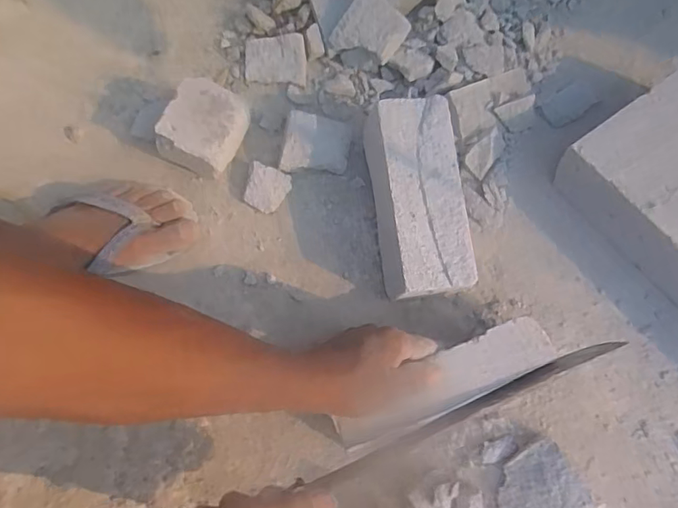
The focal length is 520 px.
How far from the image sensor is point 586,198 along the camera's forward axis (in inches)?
21.58

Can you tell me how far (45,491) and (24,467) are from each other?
3.1 centimetres

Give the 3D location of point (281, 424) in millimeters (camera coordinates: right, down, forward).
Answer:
(-56, 165, 511)

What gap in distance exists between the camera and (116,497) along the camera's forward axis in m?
0.494

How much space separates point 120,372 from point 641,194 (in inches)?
19.08

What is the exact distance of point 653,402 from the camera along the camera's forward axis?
51.1 cm

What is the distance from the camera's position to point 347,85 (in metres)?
0.632

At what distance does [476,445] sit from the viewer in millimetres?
494

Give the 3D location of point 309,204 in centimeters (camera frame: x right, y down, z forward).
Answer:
(-3.3, -5.6, 58.7)

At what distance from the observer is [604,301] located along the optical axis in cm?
54.0

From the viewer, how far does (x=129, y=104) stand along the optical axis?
0.642 meters

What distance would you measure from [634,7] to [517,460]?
58.7 cm

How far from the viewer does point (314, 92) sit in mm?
633

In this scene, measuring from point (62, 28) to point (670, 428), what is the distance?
0.859 metres

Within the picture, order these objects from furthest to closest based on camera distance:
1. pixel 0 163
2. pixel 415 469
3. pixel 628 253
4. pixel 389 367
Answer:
1. pixel 0 163
2. pixel 628 253
3. pixel 415 469
4. pixel 389 367

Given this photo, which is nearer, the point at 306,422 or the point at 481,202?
the point at 306,422

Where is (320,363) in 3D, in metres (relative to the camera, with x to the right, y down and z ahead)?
(-0.014, 0.081, 0.389)

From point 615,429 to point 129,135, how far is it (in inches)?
24.25

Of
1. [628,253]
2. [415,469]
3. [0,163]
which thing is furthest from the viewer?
[0,163]

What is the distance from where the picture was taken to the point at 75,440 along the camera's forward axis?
1.668 feet

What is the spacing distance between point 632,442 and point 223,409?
39.5 cm

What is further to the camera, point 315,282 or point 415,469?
point 315,282
